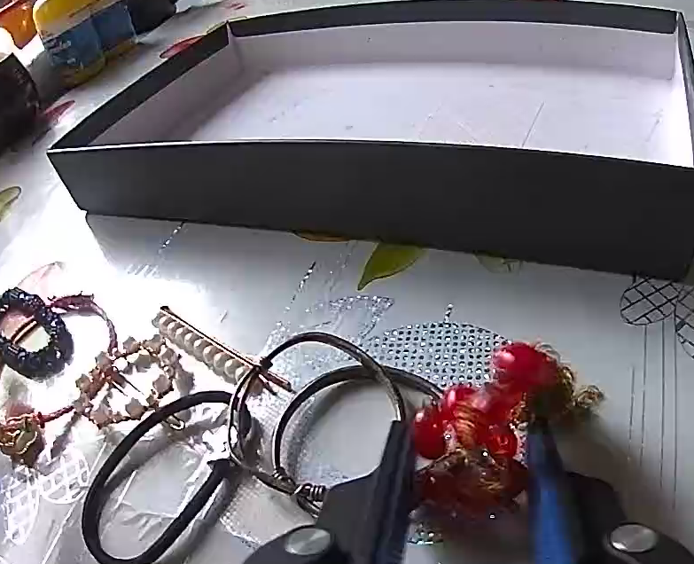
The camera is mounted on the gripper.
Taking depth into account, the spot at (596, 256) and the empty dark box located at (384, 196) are 7 centimetres apart.
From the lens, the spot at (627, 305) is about 14 centimetres away.
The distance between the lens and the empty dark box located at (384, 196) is 18 centimetres.
